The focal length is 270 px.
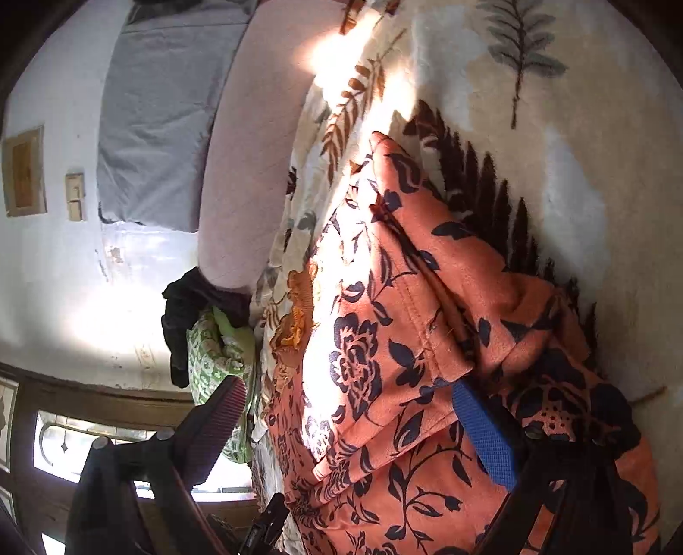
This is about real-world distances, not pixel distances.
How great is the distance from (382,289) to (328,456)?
167mm

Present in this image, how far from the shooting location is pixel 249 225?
1.544 ft

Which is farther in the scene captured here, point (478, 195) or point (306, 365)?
point (306, 365)

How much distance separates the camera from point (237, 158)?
407 mm

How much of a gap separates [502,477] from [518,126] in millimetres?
146

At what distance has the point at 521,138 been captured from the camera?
9.2cm

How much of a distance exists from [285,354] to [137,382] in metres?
1.287

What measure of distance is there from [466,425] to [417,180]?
0.123 metres

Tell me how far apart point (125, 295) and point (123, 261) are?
0.168 metres

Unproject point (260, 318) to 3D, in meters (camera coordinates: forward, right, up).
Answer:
(0.572, -0.183, -0.090)

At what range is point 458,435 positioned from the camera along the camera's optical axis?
4.10 inches

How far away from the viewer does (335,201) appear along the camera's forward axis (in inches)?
11.03

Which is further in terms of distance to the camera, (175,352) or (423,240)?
(175,352)

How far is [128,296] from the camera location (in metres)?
0.789

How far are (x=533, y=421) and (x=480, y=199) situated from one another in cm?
10.7

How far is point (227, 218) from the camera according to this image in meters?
0.471

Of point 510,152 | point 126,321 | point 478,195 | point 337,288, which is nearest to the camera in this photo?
point 510,152

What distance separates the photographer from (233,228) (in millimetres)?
478

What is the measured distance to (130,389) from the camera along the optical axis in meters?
0.986

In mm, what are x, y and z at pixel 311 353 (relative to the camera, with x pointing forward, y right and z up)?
(258, -30, -76)

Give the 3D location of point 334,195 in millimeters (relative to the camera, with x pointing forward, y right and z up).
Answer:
(281, -7, 89)

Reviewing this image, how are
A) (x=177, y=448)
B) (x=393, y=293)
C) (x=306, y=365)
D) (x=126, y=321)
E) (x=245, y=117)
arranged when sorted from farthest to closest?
(x=126, y=321), (x=245, y=117), (x=306, y=365), (x=393, y=293), (x=177, y=448)

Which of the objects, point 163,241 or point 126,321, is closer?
point 163,241
